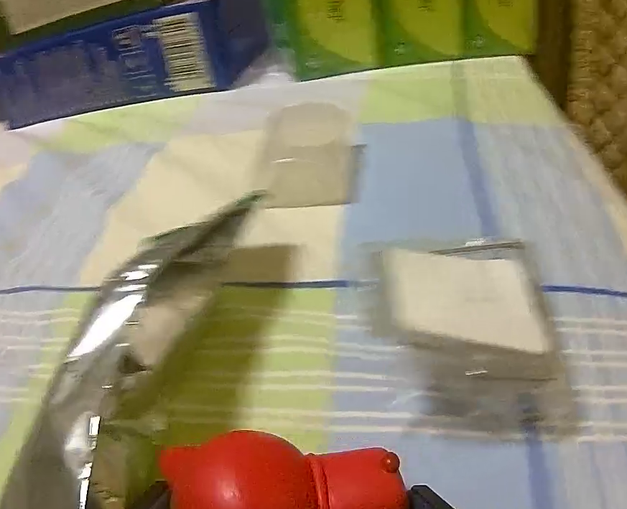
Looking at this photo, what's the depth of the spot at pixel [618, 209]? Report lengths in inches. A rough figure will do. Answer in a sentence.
From the lens, the spot at pixel [618, 209] is about 11 inches away.

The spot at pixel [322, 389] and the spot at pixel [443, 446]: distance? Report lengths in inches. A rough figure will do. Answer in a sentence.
Going straight from the spot at pixel [322, 389] to the spot at pixel [443, 446] covers 2 inches.

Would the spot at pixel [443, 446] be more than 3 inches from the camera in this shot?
Yes

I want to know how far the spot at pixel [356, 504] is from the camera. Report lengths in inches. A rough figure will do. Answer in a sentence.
The depth of the spot at pixel [356, 504] is 4 inches.

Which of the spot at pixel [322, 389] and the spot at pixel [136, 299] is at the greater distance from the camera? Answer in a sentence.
Given the spot at pixel [322, 389] and the spot at pixel [136, 299], the farther one from the lens is the spot at pixel [322, 389].

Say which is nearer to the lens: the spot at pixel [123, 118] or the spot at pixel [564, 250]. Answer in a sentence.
Out of the spot at pixel [123, 118] and the spot at pixel [564, 250], closest to the camera is the spot at pixel [564, 250].

